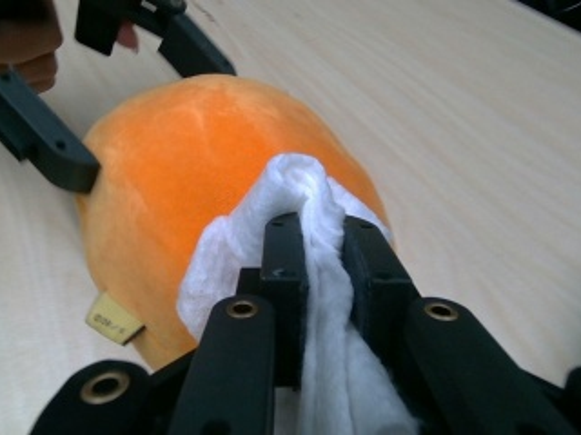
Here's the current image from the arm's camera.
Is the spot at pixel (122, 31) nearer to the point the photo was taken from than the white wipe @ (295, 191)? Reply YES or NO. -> NO
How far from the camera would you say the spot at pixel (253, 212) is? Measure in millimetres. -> 97 mm
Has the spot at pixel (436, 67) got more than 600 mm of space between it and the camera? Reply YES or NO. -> NO
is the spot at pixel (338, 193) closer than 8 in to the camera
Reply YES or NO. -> YES
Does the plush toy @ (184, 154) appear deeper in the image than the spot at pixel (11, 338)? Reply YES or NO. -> NO
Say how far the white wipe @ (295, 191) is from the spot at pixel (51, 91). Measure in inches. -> 11 in
